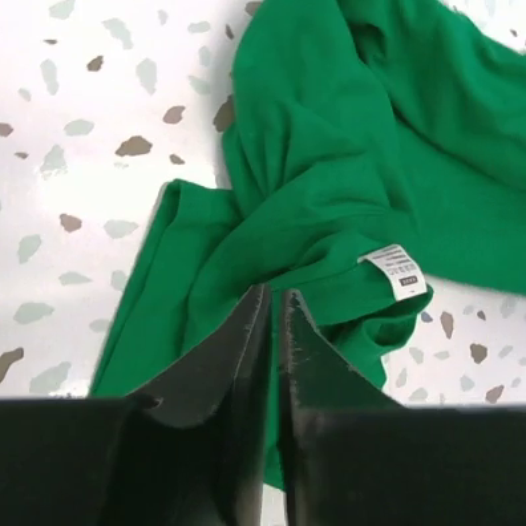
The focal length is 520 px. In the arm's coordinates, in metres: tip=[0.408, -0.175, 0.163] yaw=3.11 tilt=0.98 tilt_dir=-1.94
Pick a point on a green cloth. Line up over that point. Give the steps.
Green cloth: pixel (391, 126)
Where the gripper would land: (161, 269)
Gap right in the picture ≈ 0.124 m
Gap up in the picture ≈ 0.084 m
Picture right, in the arm's axes = (cos(yaw), sin(yaw)) = (cos(3.11), sin(3.11)) = (-1.000, 0.032)
Picture up, in the arm's axes = (-sin(yaw), cos(yaw)) = (-0.032, -1.000)
Move = gap right * picture right + gap up * picture up = 0.124 * (-1.000, 0.032) + 0.084 * (-0.032, -1.000) = (-0.127, -0.080) m
Target = tip + move = (0.408, -0.175) + (-0.127, -0.080) = (0.281, -0.255) m
Distance to move = sqrt((-0.127)^2 + (-0.080)^2) = 0.150 m
Lined up to begin with (within 0.02 m)? 0.150 >= 0.02, so no
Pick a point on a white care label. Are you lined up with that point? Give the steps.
White care label: pixel (393, 261)
Where the gripper would land: (161, 269)
Gap right in the picture ≈ 0.099 m
Gap up in the picture ≈ 0.006 m
Picture right, in the arm's axes = (cos(yaw), sin(yaw)) = (cos(3.11), sin(3.11)) = (-1.000, 0.032)
Picture up, in the arm's axes = (-sin(yaw), cos(yaw)) = (-0.032, -1.000)
Move = gap right * picture right + gap up * picture up = 0.099 * (-1.000, 0.032) + 0.006 * (-0.032, -1.000) = (-0.099, -0.003) m
Target = tip + move = (0.408, -0.175) + (-0.099, -0.003) = (0.309, -0.178) m
Distance to move = sqrt((-0.099)^2 + (-0.003)^2) = 0.099 m
Lined up (within 0.02 m)? 0.099 >= 0.02, so no
